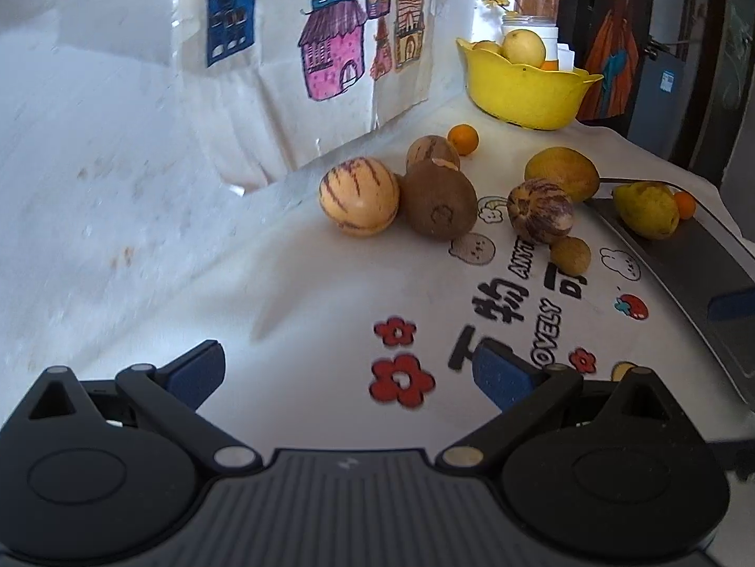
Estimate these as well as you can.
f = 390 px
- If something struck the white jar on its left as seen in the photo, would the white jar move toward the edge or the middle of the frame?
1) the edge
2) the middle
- 1
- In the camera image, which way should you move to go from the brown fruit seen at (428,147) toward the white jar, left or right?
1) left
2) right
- 2
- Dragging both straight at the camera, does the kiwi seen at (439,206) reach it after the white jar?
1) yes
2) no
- 2
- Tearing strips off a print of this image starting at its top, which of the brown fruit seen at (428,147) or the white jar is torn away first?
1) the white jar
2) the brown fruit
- 1
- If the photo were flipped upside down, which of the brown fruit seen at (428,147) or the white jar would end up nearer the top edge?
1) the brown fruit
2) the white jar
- 1
